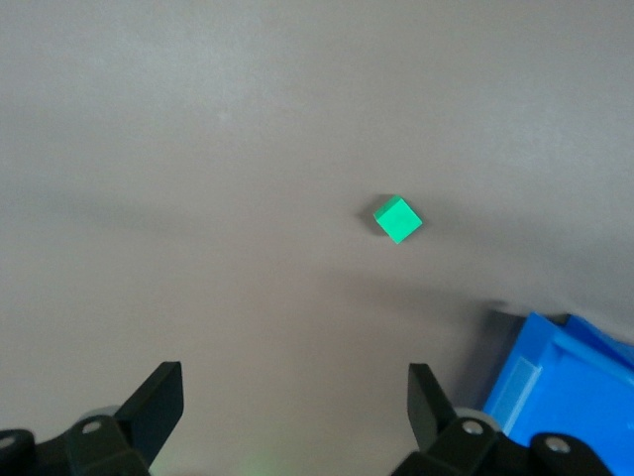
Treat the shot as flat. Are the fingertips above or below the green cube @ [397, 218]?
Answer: Below.
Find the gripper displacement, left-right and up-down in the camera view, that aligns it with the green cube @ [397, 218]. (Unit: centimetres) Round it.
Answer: Right: 9 cm, up: 7 cm.
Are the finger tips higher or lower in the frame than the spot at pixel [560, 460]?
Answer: Higher.
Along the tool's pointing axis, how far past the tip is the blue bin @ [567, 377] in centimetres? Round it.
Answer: ~27 cm.
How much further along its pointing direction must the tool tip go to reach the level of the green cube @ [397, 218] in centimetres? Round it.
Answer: ~23 cm.
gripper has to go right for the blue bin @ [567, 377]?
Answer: Yes.
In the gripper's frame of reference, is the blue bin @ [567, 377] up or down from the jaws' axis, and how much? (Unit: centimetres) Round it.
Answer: Down: 12 cm.
